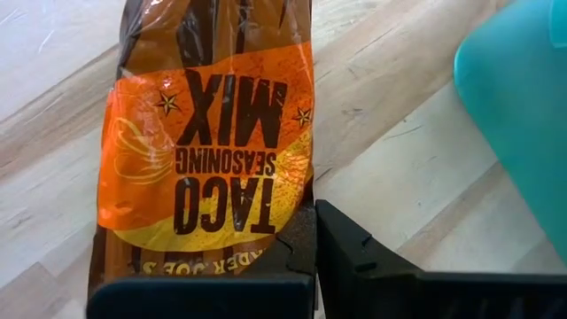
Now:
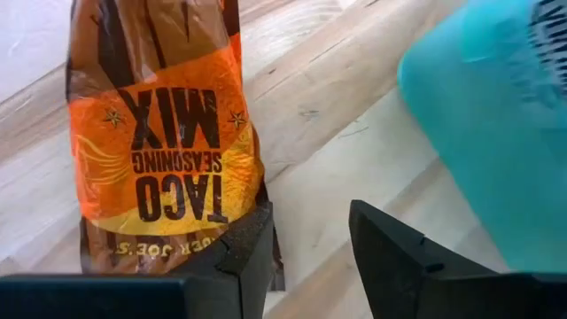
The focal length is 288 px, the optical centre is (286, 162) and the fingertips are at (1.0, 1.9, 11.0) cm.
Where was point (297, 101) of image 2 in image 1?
[340, 98]
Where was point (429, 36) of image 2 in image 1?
[494, 20]
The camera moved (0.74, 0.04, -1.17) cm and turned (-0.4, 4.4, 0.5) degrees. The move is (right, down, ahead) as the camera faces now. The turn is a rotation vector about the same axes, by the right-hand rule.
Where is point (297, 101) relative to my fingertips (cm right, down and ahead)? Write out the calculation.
Same point in image 1: (340, 98)
Lens distortion: small
With the camera's turn undone = (340, 98) rotated by (0.4, -4.4, -0.5) degrees = (317, 96)
Parallax in x = 317 − 297 = 20 px
Pixels from centre = 317 − 286 = 31 px
Depth = (focal length × move right − pixels from centre × move ahead) ÷ parallax = (288 × 0.74 − 31 × (-1.17)) ÷ 20 = (213.12 − (-36.27)) ÷ 20 = 249.39 ÷ 20 = 12.5 cm
Right of the camera = (x − centre x) × depth ÷ focal length = (297 − 286) × 12.5 ÷ 288 = 0.5 cm
Down from the camera = (y − centre y) × depth ÷ focal length = (101 − 162) × 12.5 ÷ 288 = -2.6 cm
Offset = (right, down, depth) − fingertips = (0.5, -2.6, 12.5) − (1.0, 1.9, 11.0) = (-0.5, -4.5, 1.5) cm
Between the fingers? no
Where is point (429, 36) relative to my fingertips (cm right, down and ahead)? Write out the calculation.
Same point in image 1: (494, 20)
Lens distortion: small
With the camera's turn undone = (494, 20) rotated by (0.4, -4.4, -0.5) degrees = (462, 23)
Parallax in x = 462 − 429 = 33 px
Pixels from centre = 462 − 286 = 176 px
Depth = (focal length × move right − pixels from centre × move ahead) ÷ parallax = (288 × 0.74 − 176 × (-1.17)) ÷ 33 = (213.12 − (-205.92)) ÷ 33 = 419.04 ÷ 33 = 12.7 cm
Right of the camera = (x − centre x) × depth ÷ focal length = (429 − 286) × 12.7 ÷ 288 = 6.3 cm
Down from the camera = (y − centre y) × depth ÷ focal length = (36 − 162) × 12.7 ÷ 288 = -5.6 cm
Offset = (right, down, depth) − fingertips = (6.3, -5.6, 12.7) − (1.0, 1.9, 11.0) = (5.3, -7.5, 1.7) cm
Between the fingers? no
